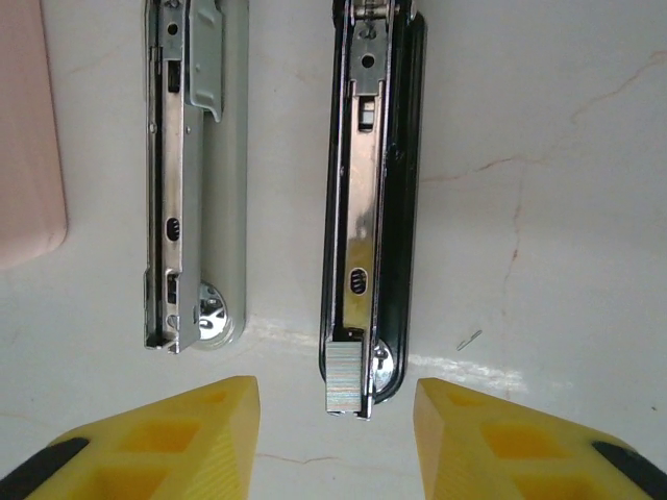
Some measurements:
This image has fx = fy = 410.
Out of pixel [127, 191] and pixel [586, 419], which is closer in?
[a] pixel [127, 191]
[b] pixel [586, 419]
[b]
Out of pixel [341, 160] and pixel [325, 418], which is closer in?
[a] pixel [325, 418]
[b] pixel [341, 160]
[b]
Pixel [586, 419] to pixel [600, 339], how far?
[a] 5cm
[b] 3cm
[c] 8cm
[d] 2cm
[b]
